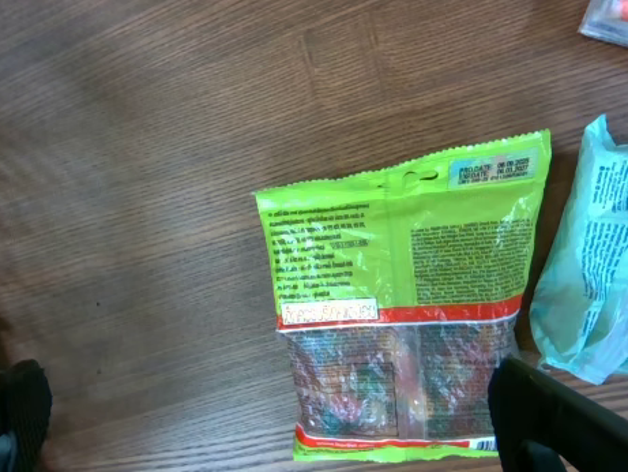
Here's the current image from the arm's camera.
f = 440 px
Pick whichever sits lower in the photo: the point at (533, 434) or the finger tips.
the point at (533, 434)

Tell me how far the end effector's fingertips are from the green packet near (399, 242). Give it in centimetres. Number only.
14.2

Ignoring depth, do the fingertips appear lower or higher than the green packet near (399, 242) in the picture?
lower

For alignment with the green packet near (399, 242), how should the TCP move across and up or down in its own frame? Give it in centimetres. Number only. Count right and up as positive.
6.4, -3.0

